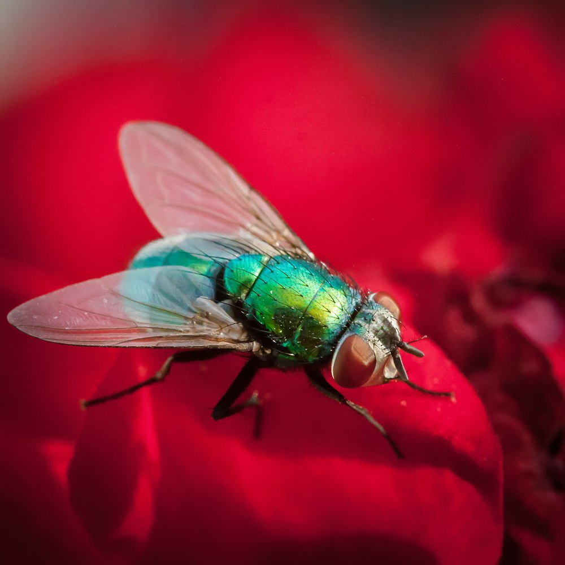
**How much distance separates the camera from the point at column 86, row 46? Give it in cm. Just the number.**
4.6

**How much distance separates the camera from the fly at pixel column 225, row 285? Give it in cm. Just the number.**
3.7

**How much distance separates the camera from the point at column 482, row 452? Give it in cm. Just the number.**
3.3

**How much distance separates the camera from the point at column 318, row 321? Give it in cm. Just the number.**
3.6

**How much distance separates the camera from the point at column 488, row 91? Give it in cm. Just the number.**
4.6

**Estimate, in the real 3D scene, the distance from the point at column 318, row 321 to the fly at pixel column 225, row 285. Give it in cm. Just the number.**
0.3

